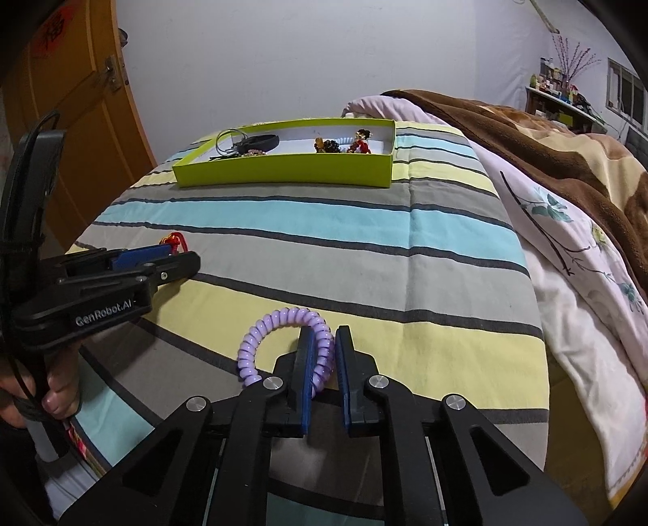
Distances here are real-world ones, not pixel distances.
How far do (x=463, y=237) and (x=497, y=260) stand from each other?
0.104ft

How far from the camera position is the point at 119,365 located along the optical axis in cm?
11.9

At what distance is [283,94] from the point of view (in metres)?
1.060

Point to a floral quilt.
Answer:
(575, 259)

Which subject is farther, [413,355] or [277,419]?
[413,355]

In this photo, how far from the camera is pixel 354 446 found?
0.288 ft

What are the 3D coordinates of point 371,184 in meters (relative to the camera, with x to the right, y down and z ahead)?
(0.046, -0.083, 0.223)

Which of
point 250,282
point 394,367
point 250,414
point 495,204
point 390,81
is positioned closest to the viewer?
point 250,414

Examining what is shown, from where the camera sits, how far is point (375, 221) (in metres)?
0.189

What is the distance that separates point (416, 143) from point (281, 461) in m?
0.366

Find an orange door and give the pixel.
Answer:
(81, 101)

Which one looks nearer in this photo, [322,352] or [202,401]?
[202,401]

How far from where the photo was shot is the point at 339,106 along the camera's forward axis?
3.843 feet

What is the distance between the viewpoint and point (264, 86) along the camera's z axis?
1.004m

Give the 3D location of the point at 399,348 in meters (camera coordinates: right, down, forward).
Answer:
(0.039, 0.039, 0.118)

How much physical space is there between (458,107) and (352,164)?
57.5 cm

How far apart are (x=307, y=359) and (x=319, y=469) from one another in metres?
0.052

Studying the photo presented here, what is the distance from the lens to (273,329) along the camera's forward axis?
0.135 m

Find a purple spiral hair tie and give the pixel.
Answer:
(284,344)

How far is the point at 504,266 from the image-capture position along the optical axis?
142 mm
